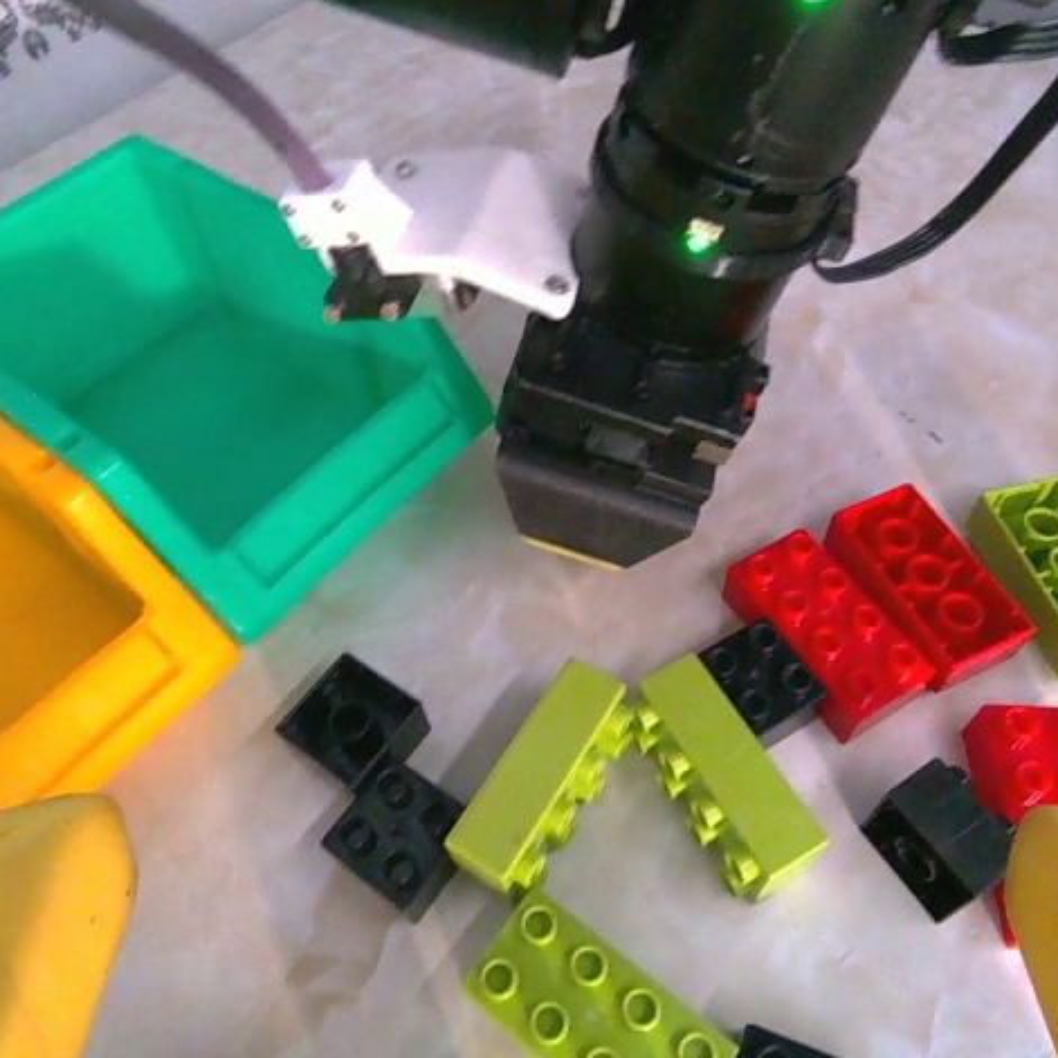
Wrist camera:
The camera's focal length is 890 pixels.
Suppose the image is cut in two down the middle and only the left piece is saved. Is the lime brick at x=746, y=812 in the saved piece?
No

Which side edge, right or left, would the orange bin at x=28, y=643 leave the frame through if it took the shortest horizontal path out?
Left

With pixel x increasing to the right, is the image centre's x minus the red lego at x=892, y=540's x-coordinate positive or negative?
Negative

